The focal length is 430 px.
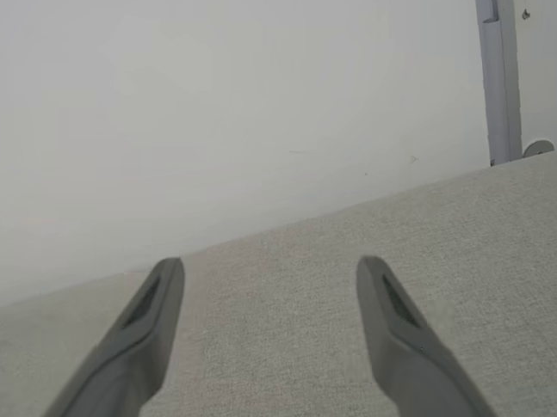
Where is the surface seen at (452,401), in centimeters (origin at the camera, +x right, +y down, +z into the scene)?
(2.7, 3.0, 6.9)

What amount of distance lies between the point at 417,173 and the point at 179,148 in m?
0.317

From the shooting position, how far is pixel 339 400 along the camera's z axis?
0.812ft

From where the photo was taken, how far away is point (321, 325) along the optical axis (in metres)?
0.299

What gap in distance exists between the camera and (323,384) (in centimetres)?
25.9

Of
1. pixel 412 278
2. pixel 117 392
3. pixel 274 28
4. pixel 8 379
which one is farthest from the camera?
pixel 274 28

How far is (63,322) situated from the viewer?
42.5 cm

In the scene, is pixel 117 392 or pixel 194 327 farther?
pixel 194 327

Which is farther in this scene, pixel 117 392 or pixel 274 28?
pixel 274 28

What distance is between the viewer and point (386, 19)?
48.3 centimetres

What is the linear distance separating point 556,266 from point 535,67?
378 millimetres

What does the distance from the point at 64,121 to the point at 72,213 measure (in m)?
0.135

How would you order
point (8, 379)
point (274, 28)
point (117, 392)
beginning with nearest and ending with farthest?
1. point (117, 392)
2. point (8, 379)
3. point (274, 28)

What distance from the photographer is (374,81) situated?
517 millimetres

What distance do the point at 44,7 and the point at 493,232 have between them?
0.509 m

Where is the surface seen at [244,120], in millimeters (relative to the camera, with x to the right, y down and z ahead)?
(-43, -111, 533)

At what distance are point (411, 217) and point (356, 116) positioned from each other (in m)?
0.207

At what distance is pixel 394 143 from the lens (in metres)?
0.555

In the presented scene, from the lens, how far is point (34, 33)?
0.469m

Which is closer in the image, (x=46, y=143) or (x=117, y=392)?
(x=117, y=392)

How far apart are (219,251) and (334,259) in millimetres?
131

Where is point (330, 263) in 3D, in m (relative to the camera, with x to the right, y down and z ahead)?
(0.042, 0.045, 0.352)

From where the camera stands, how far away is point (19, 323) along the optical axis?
0.462 metres
